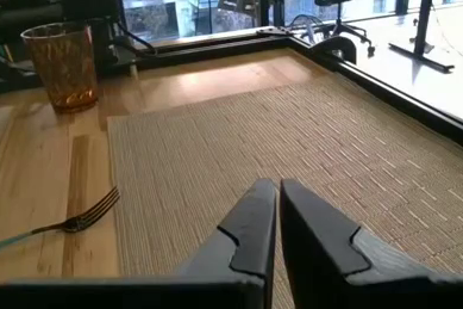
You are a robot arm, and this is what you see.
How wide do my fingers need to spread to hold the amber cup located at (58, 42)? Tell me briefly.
Looks like 7.4 centimeters.

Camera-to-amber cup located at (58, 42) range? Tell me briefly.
That's 50.7 centimeters.

